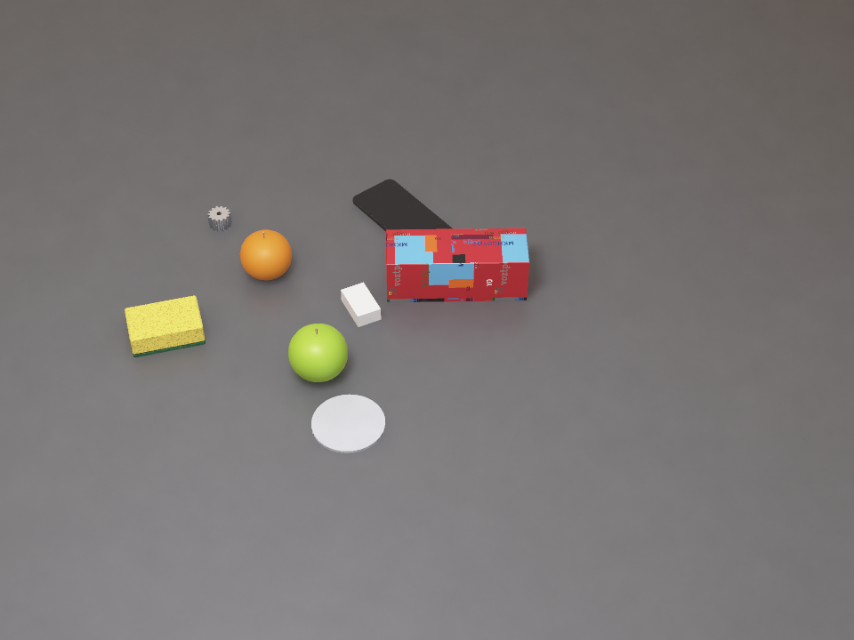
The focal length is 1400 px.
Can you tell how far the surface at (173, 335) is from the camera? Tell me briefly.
Somewhere near 1.9 metres.
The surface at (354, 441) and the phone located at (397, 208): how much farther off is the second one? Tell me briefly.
0.3 metres more distance.
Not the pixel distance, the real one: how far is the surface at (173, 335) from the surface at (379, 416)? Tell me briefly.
About 0.3 metres, straight-line.
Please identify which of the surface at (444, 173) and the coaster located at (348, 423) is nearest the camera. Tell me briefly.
That would be the coaster located at (348, 423).
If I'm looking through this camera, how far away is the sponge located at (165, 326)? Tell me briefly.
It's 1.9 metres away.
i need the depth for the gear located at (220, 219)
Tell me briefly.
It's 2.1 metres away.
